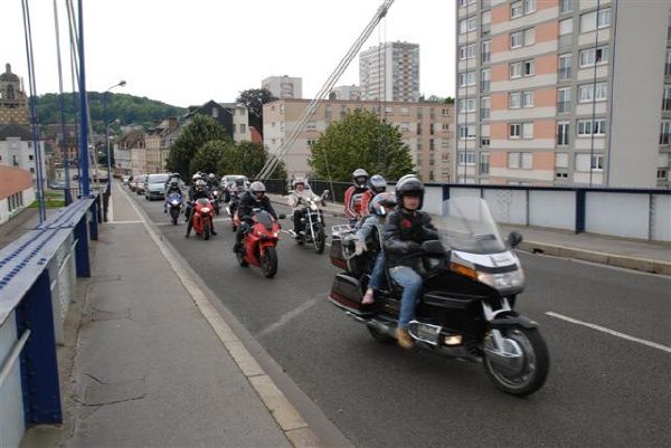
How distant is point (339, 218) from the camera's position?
74.1 feet

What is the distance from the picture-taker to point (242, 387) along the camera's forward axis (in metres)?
5.02

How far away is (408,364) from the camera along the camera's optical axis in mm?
5777

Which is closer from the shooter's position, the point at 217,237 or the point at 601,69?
the point at 217,237

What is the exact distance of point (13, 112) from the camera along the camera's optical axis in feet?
44.0

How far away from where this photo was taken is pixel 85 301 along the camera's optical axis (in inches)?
329

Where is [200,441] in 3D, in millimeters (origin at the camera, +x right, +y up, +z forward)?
(-889, -1438, 4055)

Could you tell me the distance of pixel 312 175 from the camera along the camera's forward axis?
66.7m

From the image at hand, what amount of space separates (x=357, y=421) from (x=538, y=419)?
1317mm

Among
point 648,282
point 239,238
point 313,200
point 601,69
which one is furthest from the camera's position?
point 601,69

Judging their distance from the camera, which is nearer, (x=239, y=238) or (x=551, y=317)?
(x=551, y=317)

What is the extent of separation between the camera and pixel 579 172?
52.2 metres

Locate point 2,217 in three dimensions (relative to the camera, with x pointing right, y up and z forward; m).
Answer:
(-16.56, 0.33, 30.61)

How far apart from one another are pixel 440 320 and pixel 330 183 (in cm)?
2569

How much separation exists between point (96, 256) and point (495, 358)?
999cm

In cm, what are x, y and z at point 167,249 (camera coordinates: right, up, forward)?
(-376, -57, 1373)

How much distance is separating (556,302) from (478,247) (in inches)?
144

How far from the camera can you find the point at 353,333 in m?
6.89

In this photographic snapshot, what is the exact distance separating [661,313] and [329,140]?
5723 centimetres

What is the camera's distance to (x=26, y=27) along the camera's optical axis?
380 inches

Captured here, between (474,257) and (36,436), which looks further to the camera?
(474,257)

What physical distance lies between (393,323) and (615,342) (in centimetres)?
235

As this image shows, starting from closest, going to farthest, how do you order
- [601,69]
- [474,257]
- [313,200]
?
[474,257], [313,200], [601,69]
